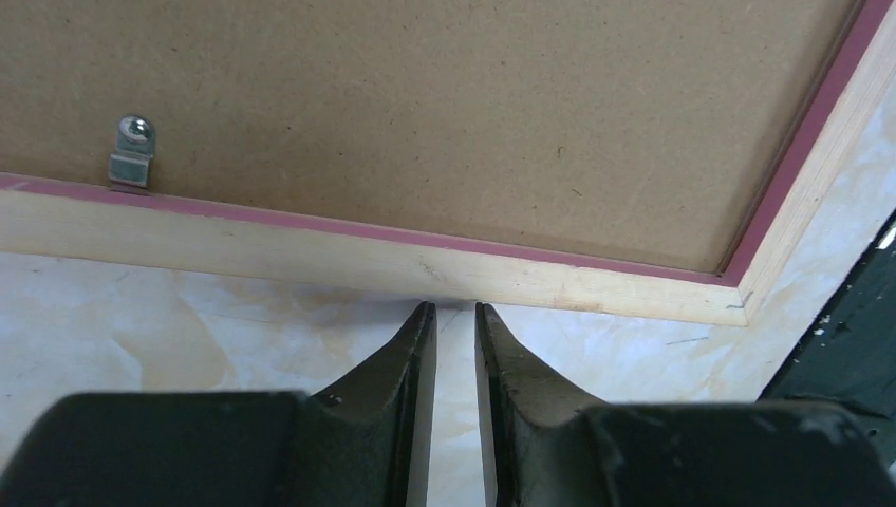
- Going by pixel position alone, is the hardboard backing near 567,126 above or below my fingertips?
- In the photo, the hardboard backing near 567,126 is above the fingertips.
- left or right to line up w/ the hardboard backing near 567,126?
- Going by the photo, right.
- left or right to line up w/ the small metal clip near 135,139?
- Going by the photo, left.
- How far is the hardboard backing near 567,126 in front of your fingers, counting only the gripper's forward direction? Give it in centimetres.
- I'd say 2.6 centimetres.
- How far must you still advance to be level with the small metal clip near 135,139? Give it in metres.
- Roughly 0.006 metres.
